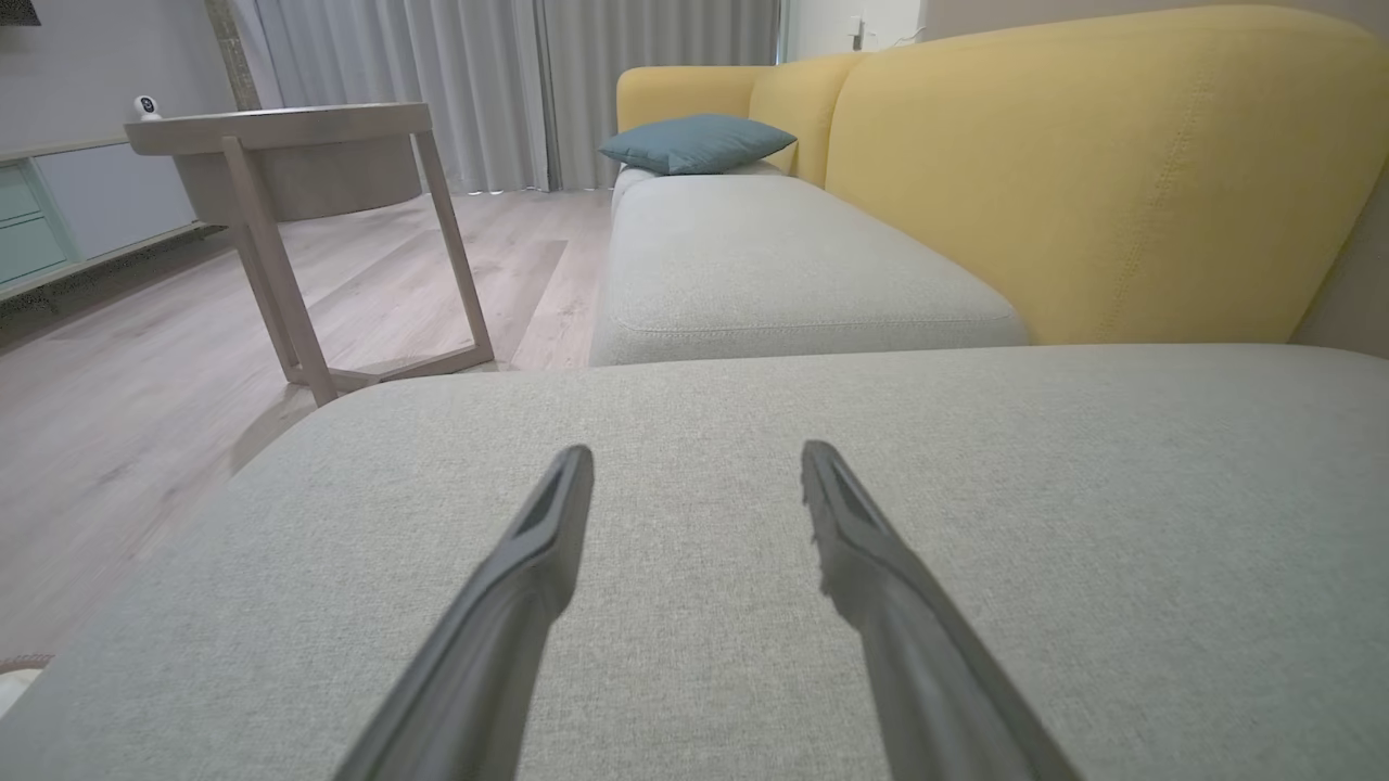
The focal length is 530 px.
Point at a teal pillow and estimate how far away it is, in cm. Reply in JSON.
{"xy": [706, 142], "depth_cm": 158.9}
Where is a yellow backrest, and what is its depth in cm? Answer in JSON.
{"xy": [1125, 158], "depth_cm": 56.4}
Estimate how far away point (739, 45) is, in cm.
321.6
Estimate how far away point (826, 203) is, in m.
1.134
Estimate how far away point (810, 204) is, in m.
1.116
